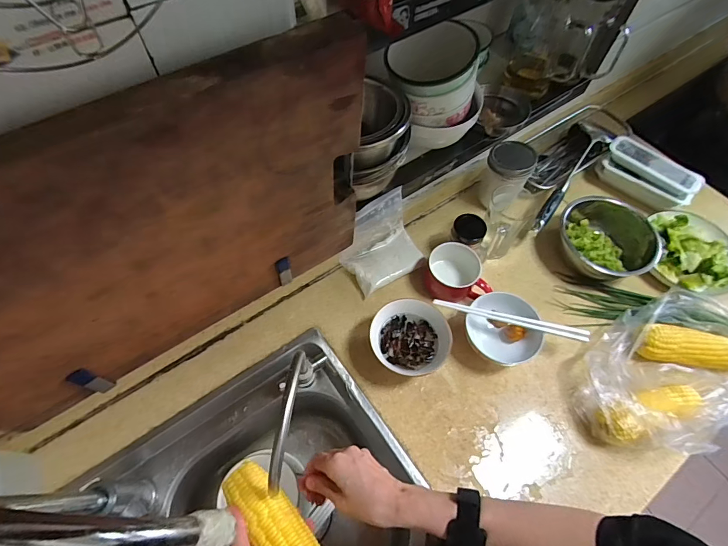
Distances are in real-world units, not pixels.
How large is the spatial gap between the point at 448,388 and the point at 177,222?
47.6cm

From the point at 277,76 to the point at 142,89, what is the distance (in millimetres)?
98

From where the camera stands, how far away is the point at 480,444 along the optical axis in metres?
0.602

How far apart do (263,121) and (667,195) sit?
815mm

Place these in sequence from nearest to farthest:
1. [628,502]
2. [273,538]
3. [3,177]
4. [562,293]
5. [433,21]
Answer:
[3,177] < [273,538] < [433,21] < [628,502] < [562,293]

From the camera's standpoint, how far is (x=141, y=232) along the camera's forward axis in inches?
13.97

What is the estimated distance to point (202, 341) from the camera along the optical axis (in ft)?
2.114

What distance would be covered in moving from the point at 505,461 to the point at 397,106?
554 millimetres

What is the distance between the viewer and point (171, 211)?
355 millimetres

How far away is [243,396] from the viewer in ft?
2.063

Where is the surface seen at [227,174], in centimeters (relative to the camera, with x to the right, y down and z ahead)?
(-12.5, -9.0, 36.0)

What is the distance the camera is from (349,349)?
67.2 centimetres

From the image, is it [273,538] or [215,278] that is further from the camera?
[215,278]

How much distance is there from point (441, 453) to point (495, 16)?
2.859 feet

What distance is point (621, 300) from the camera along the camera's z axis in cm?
70.9

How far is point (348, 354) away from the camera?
0.668m

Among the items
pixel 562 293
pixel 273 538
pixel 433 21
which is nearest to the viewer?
pixel 273 538

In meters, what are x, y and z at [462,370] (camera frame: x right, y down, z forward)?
(0.162, 0.161, 0.656)

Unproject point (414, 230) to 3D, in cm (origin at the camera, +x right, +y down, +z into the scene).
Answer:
(10.1, -8.5, 79.0)

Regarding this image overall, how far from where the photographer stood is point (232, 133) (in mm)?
327

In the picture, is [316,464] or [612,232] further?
[612,232]

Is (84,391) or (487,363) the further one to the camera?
(487,363)

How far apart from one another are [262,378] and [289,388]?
26.7cm
